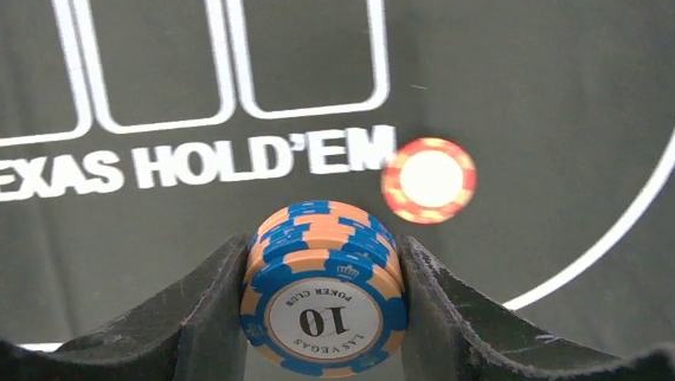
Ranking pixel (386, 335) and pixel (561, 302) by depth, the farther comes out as pixel (561, 302).
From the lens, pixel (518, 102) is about 25 cm away.
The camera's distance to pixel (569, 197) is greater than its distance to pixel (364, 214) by 12 cm.
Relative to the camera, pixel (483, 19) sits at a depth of 24 cm.
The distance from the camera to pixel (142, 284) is 29 cm.
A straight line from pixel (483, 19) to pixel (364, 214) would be 15 cm long.
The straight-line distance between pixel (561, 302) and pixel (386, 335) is 19 cm.
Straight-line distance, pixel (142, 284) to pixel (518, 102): 23 cm.
